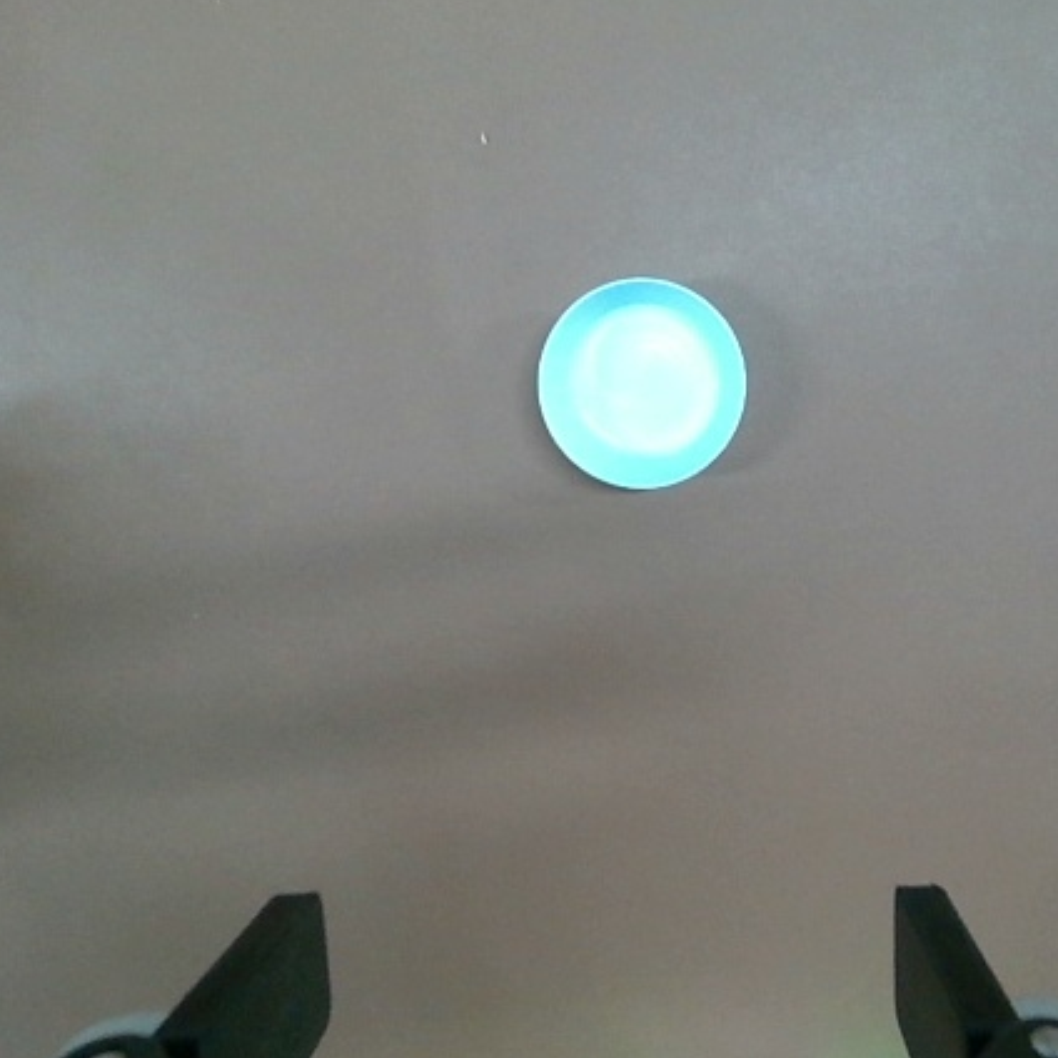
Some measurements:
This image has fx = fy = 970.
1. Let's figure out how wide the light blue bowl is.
Approximately 4.8 in.
